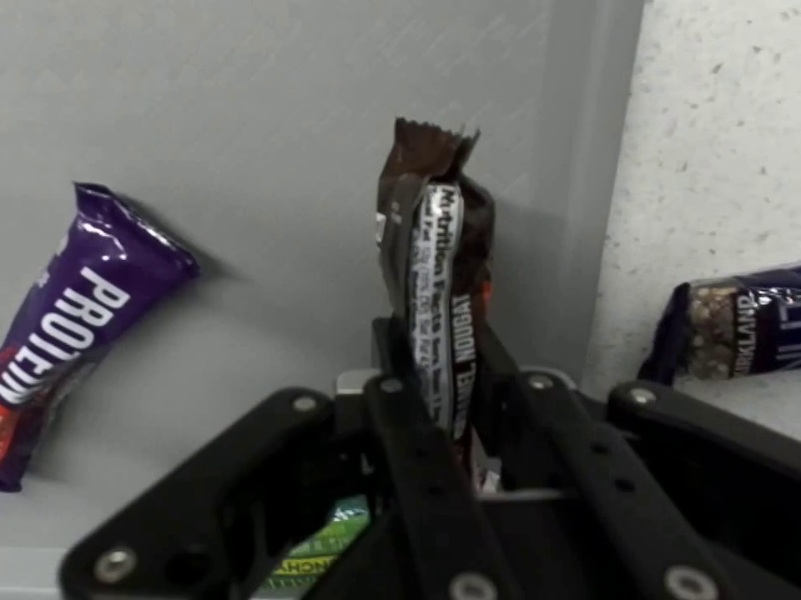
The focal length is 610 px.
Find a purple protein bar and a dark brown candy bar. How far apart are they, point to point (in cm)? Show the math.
Purple protein bar: at (120, 265), depth: about 19.4 cm
Dark brown candy bar: at (435, 207), depth: about 12.8 cm
Gap across the image: about 8.9 cm
Depth gap = 19.4 - 12.8 = 6.6 cm
Straight-line distance = sqrt(gap across the image^2 + depth gap^2) = sqrt(8.9^2 + 6.6^2) = 11.1 cm
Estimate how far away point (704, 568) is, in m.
0.07
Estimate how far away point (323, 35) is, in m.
0.18
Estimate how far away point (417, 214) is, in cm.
13.0
